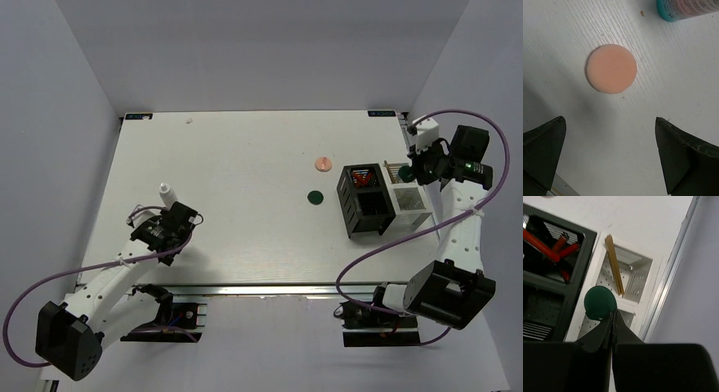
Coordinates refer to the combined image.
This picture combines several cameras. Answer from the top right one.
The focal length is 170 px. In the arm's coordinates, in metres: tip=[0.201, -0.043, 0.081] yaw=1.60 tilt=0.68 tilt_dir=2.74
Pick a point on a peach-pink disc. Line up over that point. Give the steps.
Peach-pink disc: at (611, 68)
Where the gripper would land: (593, 100)
Gap right in the image ≈ 0.020 m
Gap up in the image ≈ 0.038 m
Image right, in the arm's axes = (cos(yaw), sin(yaw)) = (cos(1.60), sin(1.60)) = (-0.029, 1.000)
Image up, in the arm's axes = (-sin(yaw), cos(yaw)) = (-1.000, -0.029)
Move = gap right × image right + gap up × image up = 0.020 × (-0.029, 1.000) + 0.038 × (-1.000, -0.029) = (-0.039, 0.019) m
Target = tip + move = (0.201, -0.043) + (-0.039, 0.019) = (0.162, -0.024) m
Length of the move = √((-0.039)² + 0.019²) = 0.043 m
Already lined up (within 0.02 m)? 0.043 ≥ 0.02, so no
